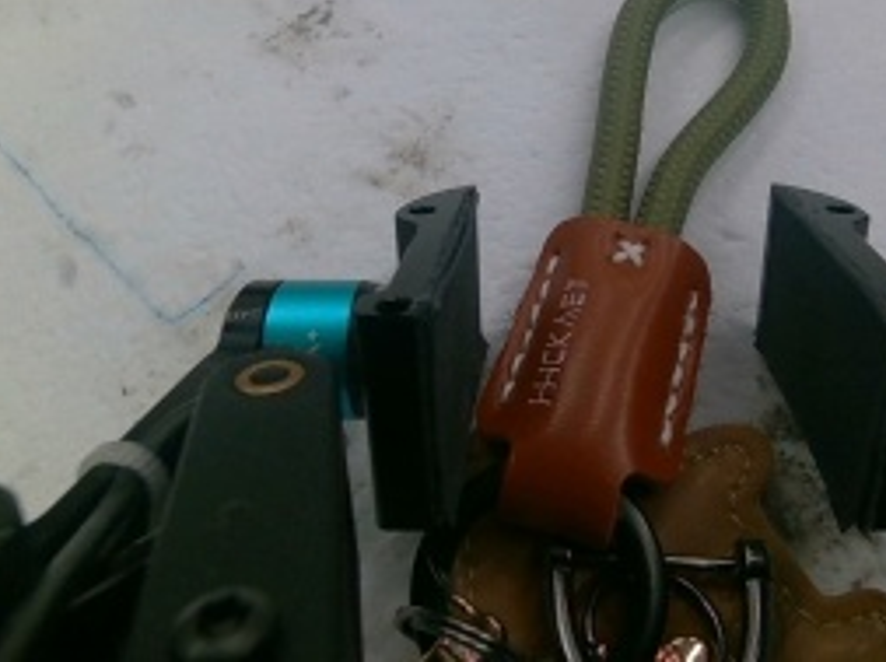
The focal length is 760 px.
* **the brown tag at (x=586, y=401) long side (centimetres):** 4.0
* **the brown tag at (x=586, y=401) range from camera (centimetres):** 8.8
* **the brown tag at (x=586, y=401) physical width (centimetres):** 2.4
